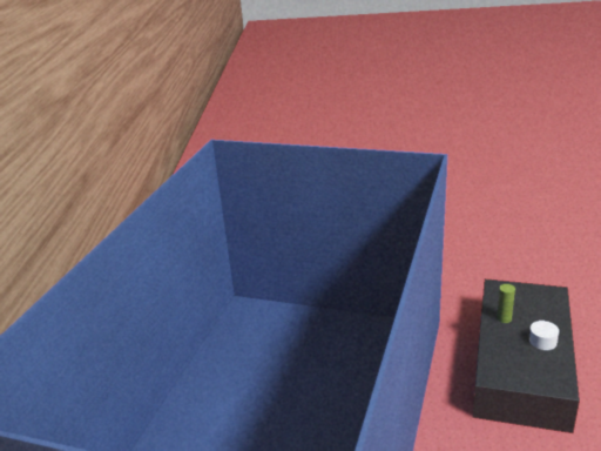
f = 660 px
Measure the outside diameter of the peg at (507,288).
1.1 cm

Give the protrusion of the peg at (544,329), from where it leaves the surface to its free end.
1.1 cm

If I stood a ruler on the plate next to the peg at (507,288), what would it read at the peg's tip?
2.8 cm

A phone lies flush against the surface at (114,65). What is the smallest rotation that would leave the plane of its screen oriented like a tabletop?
90 degrees

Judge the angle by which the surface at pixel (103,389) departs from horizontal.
90 degrees

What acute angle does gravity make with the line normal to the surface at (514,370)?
0 degrees

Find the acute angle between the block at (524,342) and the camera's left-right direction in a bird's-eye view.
74 degrees

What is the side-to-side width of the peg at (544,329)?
1.8 cm

